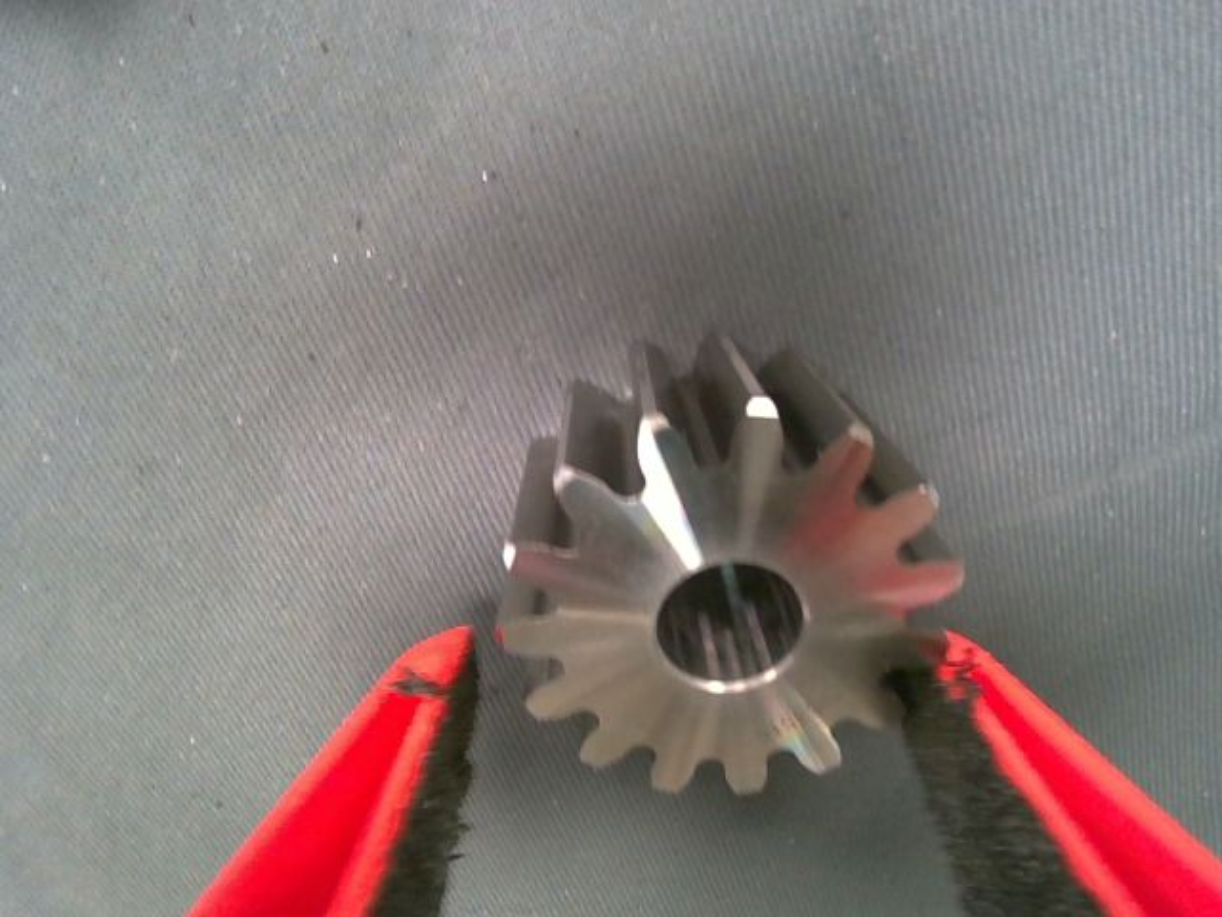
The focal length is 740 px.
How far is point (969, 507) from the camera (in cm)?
10.5
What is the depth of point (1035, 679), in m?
0.117
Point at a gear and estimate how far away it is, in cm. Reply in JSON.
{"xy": [722, 554], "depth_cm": 7.5}
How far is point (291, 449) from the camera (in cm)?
9.7
